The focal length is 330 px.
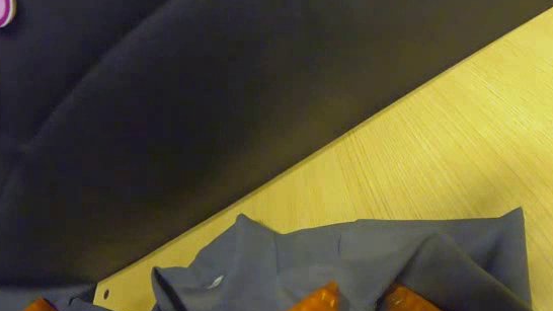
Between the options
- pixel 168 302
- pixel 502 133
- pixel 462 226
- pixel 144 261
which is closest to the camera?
pixel 462 226

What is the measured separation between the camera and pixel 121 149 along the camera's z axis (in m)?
0.298

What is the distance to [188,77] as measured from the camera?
25.3cm

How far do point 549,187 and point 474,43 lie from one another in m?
0.199

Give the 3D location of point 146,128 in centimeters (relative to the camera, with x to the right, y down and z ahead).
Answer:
(-12.3, -2.6, 28.5)

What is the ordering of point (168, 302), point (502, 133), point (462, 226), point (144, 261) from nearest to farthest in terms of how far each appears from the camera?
point (462, 226) → point (502, 133) → point (168, 302) → point (144, 261)

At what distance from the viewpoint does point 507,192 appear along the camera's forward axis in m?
0.187

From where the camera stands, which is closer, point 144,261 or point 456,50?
point 456,50

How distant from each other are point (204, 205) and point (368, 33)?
0.291 meters

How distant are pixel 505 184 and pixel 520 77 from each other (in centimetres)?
13.7

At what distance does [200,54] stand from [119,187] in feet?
0.672

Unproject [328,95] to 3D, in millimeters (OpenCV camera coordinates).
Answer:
(48, -63, 295)

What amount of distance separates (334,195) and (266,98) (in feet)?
0.400

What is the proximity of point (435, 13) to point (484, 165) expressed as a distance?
6.26 inches

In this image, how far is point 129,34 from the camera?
0.698ft

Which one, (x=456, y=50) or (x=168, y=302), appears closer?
(x=456, y=50)

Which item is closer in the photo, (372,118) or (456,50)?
(456,50)

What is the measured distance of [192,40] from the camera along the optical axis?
22.7 cm

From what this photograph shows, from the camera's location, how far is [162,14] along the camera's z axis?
206 mm

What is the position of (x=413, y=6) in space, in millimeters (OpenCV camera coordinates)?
(109, -144, 229)

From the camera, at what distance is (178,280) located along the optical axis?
0.349m

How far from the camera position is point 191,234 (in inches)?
16.80

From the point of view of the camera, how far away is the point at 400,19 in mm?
239
